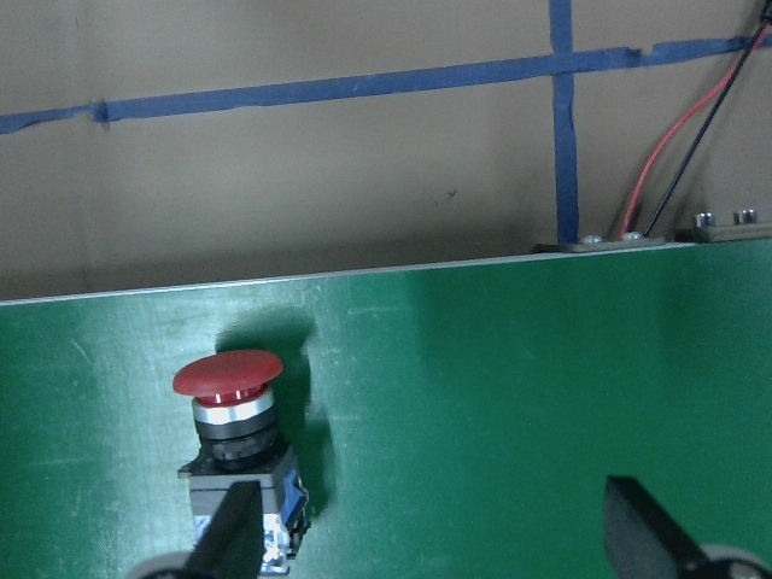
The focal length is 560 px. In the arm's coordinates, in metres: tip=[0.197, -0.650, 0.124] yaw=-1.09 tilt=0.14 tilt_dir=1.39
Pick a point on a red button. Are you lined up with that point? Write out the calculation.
Red button: pixel (226, 379)
Spot straight below the gripper: (435, 431)
Error right in the picture ~ -0.072 m
Error up in the picture ~ 0.026 m
Picture right, in the arm's axes = (cos(yaw), sin(yaw)) = (cos(-1.09), sin(-1.09)) = (0.462, -0.887)
Picture up, in the arm's axes = (-sin(yaw), cos(yaw)) = (0.887, 0.462)
Move = error right * picture right + error up * picture up = -0.072 * (0.462, -0.887) + 0.026 * (0.887, 0.462) = (-0.010, 0.076) m
Goal = tip + move = (0.197, -0.650) + (-0.010, 0.076) = (0.187, -0.574) m
Distance to move = sqrt((-0.010)**2 + 0.076**2) = 0.077 m
Lined up (within 0.02 m)? 0.077 >= 0.02, so no
